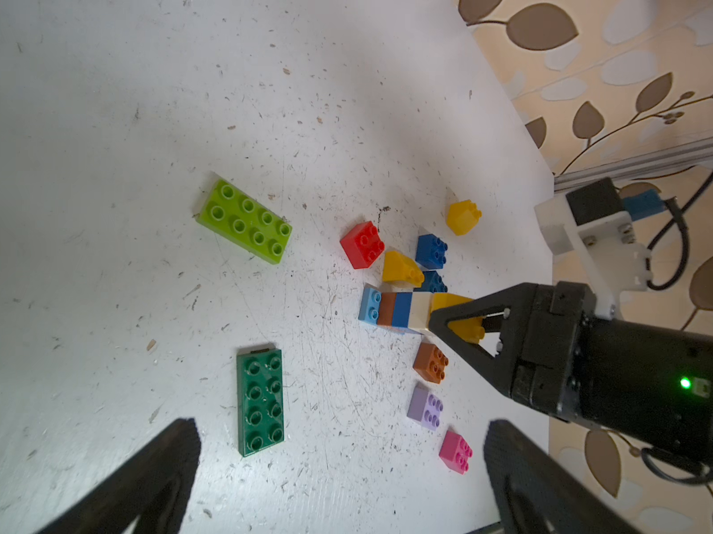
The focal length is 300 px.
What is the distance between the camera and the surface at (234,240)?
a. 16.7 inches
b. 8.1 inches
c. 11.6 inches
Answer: b.
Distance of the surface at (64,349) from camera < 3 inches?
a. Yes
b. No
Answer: b.
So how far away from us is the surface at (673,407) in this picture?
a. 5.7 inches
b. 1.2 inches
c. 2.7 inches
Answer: a.
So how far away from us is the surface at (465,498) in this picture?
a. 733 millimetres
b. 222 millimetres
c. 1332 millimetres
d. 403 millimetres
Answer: d.
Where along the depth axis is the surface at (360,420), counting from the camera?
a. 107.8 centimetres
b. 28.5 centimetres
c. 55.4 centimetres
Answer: b.
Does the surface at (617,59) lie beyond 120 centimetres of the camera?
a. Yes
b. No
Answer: b.
